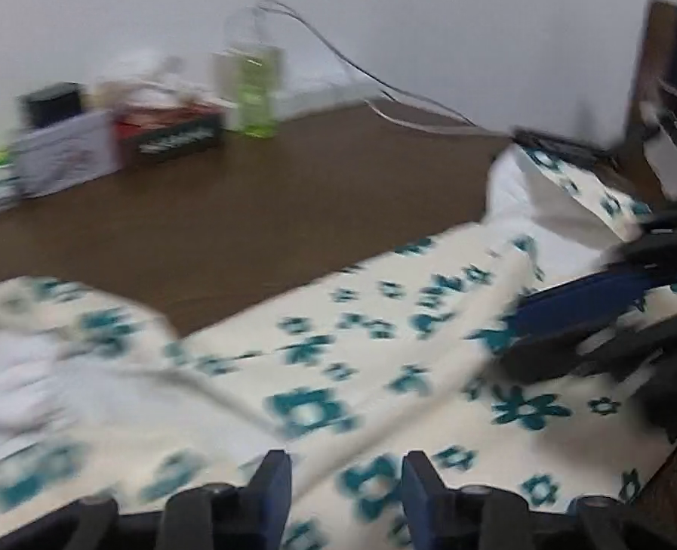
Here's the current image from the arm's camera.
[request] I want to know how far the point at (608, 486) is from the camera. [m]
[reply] Roughly 0.173 meters
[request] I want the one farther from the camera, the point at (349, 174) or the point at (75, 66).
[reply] The point at (75, 66)
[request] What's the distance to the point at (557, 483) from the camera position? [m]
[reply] Roughly 0.174 meters
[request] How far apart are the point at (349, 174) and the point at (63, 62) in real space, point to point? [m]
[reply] Roughly 0.353 meters
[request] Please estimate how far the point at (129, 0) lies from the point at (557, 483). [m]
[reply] Roughly 0.623 meters
